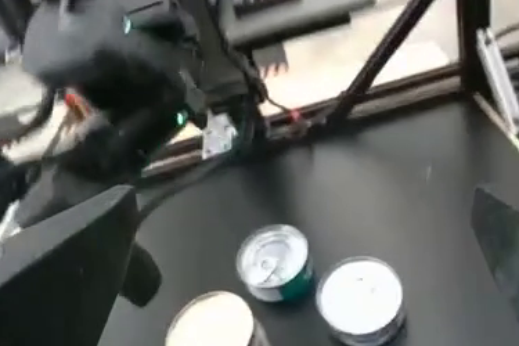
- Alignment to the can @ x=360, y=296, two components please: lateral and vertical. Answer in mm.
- Right 83 millimetres and down 259 millimetres.
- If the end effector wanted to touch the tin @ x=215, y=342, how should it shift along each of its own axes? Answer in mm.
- Left 58 millimetres, down 272 millimetres and forward 221 millimetres.
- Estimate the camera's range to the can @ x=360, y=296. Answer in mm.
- About 448 millimetres.
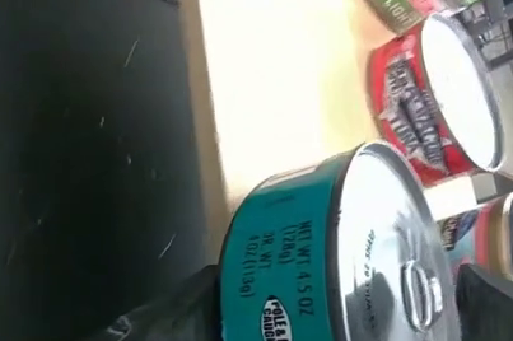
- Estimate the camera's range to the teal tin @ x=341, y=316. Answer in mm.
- About 88 millimetres.
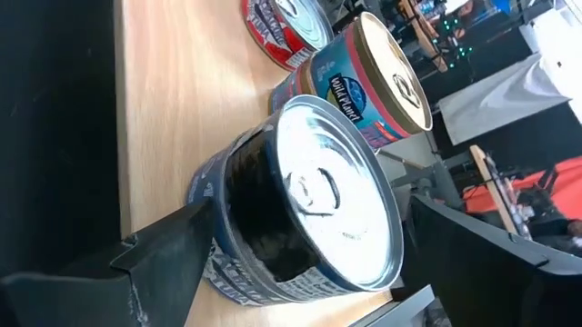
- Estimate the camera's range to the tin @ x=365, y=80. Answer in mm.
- About 161 millimetres.
